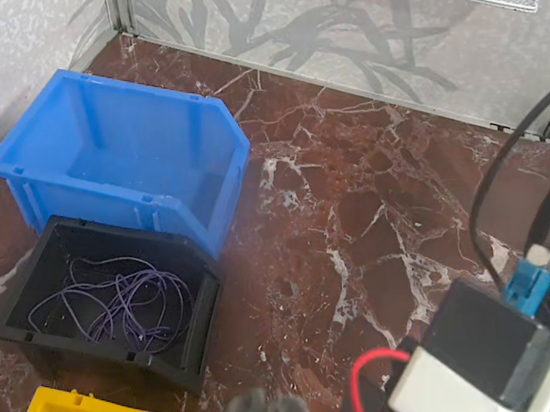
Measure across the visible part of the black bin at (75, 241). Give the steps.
True size ~ 18.2 cm
Edges: (16, 288), (212, 320)
Size in the image = sqrt((212 - 16)**2 + (320 - 288)**2) = 199 px
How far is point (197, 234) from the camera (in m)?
0.504
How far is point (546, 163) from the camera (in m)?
0.697
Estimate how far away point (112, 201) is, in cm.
49.8
